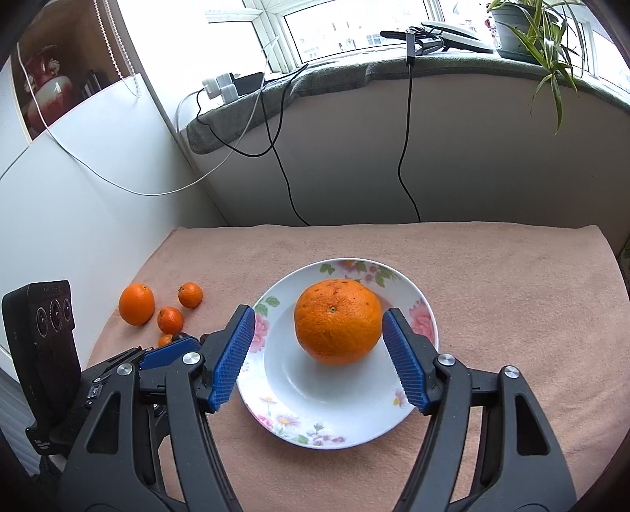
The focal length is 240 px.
Which is nearer to the camera, would you say: point (227, 264) or point (338, 200)?
Answer: point (227, 264)
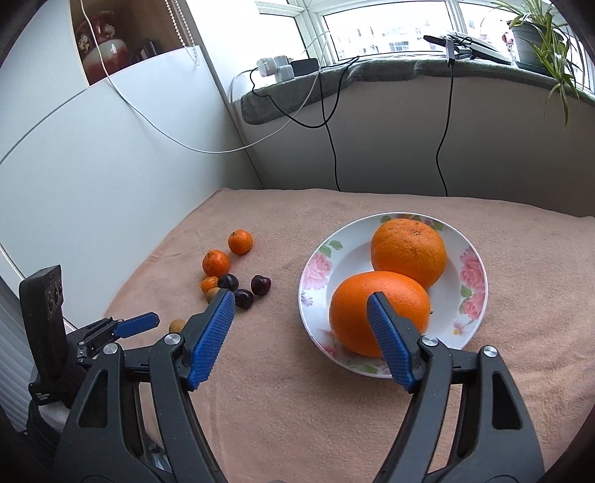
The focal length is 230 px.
Which is nearer to the camera, would you say: point (306, 427) or point (154, 289)?
Answer: point (306, 427)
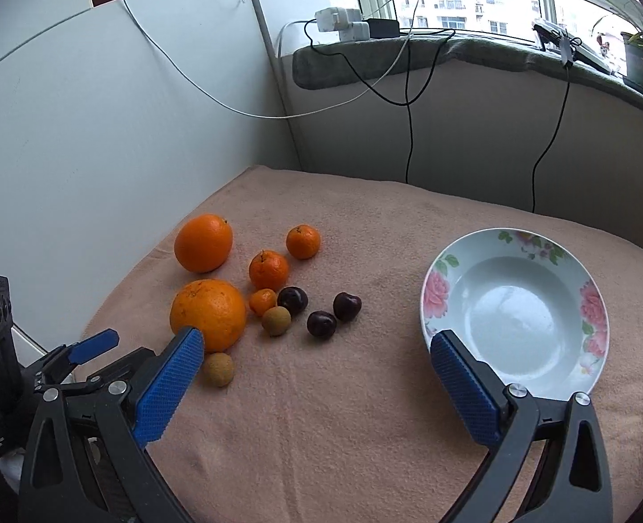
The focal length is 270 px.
Which is nearer to the camera, would you say: point (330, 377) or point (246, 307)?
Answer: point (330, 377)
